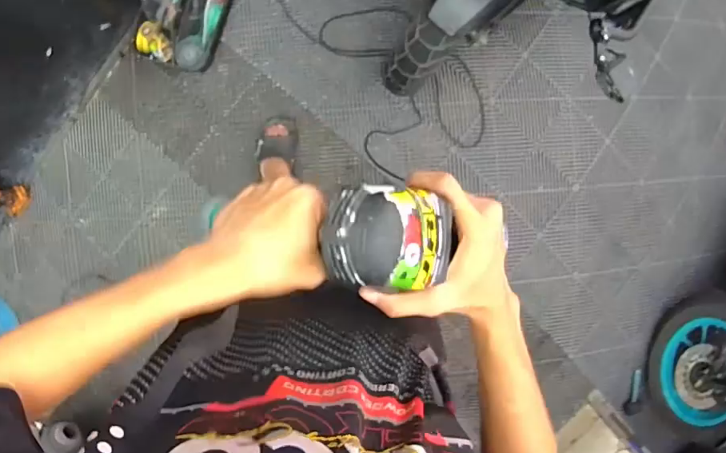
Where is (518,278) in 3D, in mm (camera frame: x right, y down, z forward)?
(514, 170, 1549)

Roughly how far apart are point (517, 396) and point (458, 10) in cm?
77.1

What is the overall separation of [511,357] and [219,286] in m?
0.260

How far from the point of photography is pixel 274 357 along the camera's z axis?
380 mm

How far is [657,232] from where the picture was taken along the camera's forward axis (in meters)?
1.575

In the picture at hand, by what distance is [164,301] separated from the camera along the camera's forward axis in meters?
0.330

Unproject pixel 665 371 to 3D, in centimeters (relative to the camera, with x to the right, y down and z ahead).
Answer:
(119.3, 53.7, 156.1)

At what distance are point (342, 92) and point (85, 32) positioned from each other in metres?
0.801

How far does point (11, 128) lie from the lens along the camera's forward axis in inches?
48.03

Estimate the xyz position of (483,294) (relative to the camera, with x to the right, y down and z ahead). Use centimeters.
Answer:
(10.2, 5.5, 39.8)

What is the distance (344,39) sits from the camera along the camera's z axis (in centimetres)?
143.1

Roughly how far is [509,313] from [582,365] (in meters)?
1.415

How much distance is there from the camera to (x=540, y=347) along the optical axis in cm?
160.4

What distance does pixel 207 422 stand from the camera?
29.8 cm

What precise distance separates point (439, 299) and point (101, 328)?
0.257 m

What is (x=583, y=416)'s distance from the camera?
4.954ft

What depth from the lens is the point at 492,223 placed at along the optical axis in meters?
0.393
